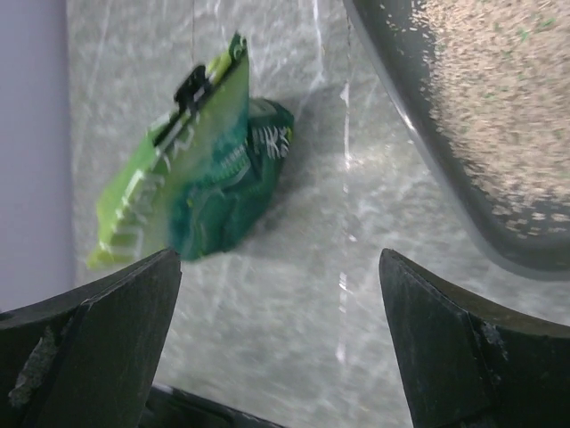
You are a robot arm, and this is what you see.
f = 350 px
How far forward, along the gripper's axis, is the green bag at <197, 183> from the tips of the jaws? Looks like 14.8 centimeters.
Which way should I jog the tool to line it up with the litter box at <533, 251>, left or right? Right.
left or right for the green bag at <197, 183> Hmm, left.
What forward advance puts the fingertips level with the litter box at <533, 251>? Estimated 9.6 centimeters.
